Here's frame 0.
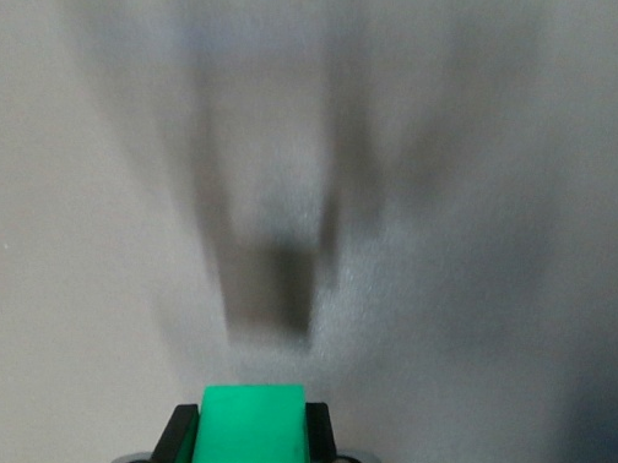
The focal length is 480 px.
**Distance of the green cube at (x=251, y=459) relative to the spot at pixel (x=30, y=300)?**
0.125 m.

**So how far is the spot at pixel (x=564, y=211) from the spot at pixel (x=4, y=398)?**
0.261 m.

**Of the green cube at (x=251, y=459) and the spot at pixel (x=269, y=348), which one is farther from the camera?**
The spot at pixel (x=269, y=348).

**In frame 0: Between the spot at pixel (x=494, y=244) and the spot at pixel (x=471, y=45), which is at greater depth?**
The spot at pixel (x=494, y=244).

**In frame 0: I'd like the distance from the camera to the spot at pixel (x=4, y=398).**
0.222 m.

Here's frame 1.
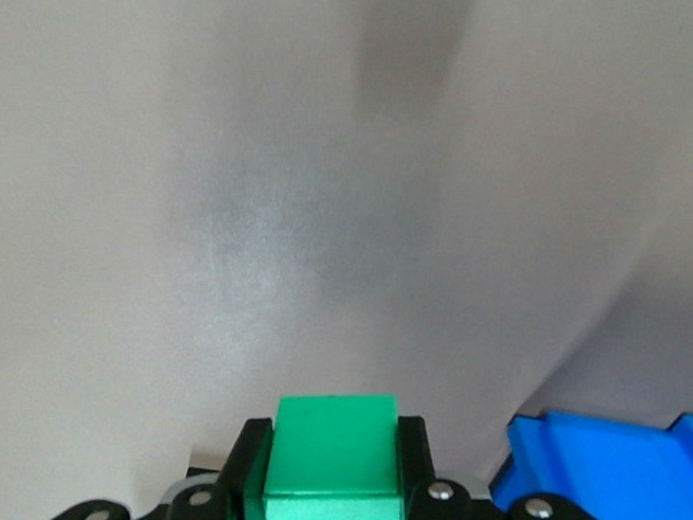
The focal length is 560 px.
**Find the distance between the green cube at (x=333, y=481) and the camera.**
0.141 m.

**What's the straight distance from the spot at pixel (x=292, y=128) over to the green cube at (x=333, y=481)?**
0.164 m.

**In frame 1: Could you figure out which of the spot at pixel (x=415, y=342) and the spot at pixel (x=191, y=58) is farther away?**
The spot at pixel (x=415, y=342).

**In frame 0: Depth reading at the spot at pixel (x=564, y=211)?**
0.166 m.

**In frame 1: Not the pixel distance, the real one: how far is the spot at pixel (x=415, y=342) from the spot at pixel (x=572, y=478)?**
0.129 m.

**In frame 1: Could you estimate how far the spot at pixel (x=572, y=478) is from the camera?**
0.338 m.

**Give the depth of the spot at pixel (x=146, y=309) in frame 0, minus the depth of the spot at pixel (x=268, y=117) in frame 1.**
-0.058 m.

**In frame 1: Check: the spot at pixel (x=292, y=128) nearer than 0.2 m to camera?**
Nope.

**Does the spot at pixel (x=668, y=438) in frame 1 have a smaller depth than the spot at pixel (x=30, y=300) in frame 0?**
Nope.

